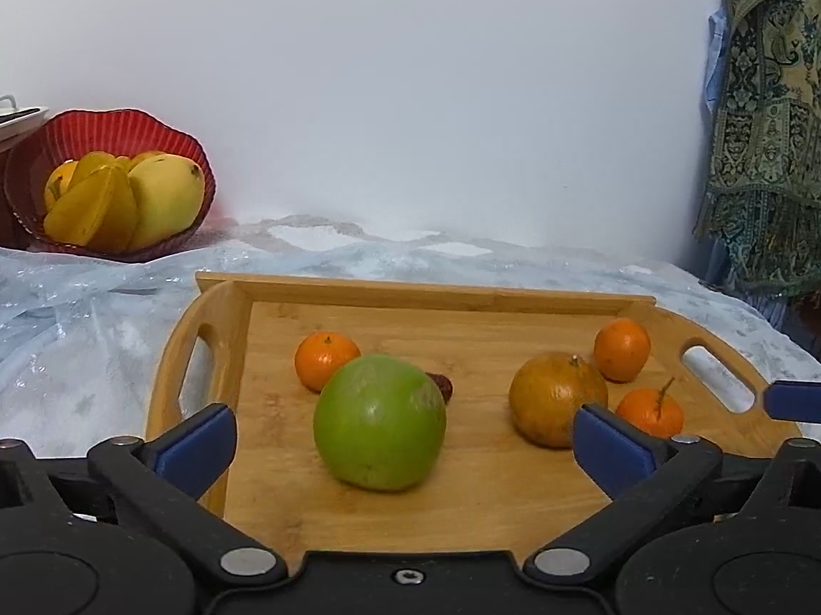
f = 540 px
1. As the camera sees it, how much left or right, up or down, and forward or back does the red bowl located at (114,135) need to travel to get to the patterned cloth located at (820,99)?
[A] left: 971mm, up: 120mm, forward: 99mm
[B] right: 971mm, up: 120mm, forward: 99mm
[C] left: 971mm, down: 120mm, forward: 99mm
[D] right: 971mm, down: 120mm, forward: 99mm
B
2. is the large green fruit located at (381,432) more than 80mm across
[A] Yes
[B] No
B
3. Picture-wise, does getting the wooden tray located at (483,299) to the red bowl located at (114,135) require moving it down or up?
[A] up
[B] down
A
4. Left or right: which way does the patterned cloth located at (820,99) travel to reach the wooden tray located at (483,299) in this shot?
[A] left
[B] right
A
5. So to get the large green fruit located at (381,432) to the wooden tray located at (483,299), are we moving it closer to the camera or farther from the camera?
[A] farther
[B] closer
A
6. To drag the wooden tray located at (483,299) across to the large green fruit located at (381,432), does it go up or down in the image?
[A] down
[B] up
A
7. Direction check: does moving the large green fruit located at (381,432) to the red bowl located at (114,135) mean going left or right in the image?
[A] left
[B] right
A
